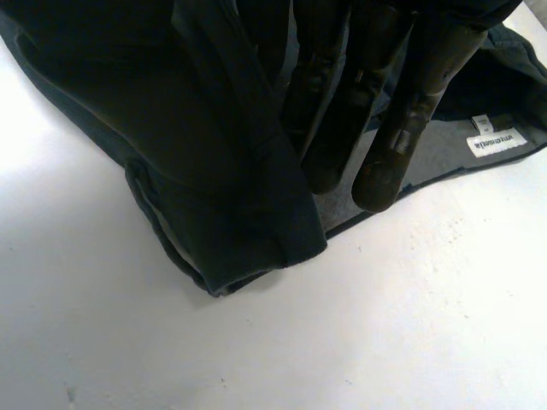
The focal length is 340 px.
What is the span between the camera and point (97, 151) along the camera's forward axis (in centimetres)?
12.5

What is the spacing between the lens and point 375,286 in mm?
157

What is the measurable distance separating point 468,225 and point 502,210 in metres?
0.048

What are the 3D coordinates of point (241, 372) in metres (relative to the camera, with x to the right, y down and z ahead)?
(-0.010, 0.059, 0.116)

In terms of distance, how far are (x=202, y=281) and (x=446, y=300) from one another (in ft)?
0.430

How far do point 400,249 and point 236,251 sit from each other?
10.4 centimetres

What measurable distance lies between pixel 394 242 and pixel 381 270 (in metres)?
0.020

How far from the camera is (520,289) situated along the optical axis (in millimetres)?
207

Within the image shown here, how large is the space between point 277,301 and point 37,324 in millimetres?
79

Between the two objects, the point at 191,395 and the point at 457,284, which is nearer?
the point at 191,395

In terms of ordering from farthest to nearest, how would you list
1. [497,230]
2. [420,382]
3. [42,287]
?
[497,230], [420,382], [42,287]

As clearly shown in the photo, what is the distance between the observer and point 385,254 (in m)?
0.168

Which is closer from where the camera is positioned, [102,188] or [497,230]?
[102,188]

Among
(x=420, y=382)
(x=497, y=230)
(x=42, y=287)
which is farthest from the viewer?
(x=497, y=230)

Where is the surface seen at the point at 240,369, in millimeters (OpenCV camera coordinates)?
(-10, 58, 117)

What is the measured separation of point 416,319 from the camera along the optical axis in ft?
0.526

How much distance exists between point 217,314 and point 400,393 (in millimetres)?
86

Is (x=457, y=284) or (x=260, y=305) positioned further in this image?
(x=457, y=284)

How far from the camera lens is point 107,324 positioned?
4.16 inches

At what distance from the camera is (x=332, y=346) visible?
135 mm

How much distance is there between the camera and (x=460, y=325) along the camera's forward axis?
17.2 cm

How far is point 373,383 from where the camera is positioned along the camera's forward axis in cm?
13.6

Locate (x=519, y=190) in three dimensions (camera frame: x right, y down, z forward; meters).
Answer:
(0.194, -0.010, 0.260)
